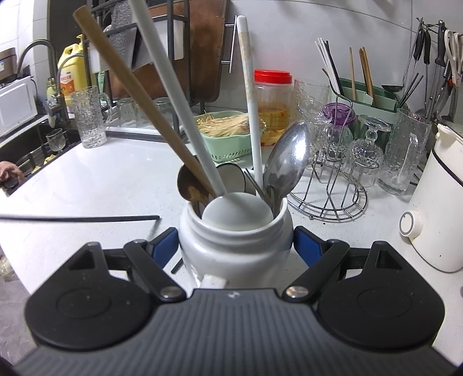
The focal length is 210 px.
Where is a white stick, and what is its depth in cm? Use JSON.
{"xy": [242, 22], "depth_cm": 11.7}
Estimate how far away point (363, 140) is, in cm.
30.4
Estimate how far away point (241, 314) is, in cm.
4.6
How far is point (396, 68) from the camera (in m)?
0.361
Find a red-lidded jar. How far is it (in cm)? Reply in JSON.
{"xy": [274, 85], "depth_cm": 41.6}
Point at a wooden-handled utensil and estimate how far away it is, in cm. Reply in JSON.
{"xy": [148, 110], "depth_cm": 7.9}
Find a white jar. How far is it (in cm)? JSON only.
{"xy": [249, 259], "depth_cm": 10.4}
